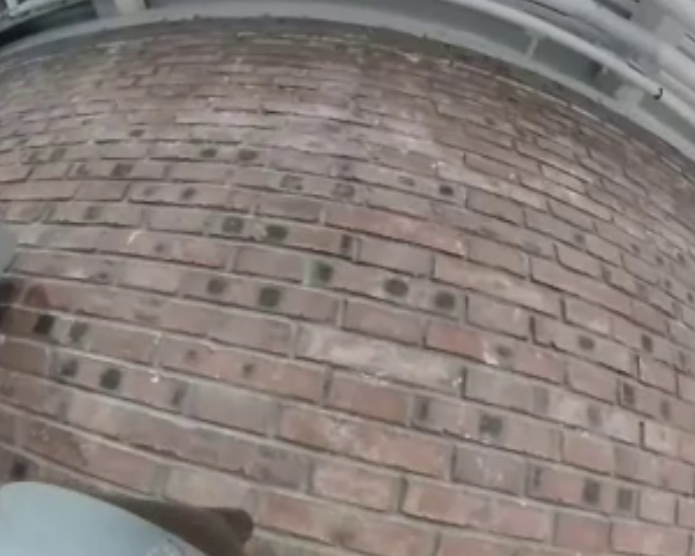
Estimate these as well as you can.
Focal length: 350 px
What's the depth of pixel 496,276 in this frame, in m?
0.60
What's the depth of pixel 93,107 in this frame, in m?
0.75
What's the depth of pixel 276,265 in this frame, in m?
0.54
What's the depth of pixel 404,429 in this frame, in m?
0.44
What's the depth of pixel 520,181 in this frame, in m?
0.76
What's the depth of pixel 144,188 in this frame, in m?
0.60
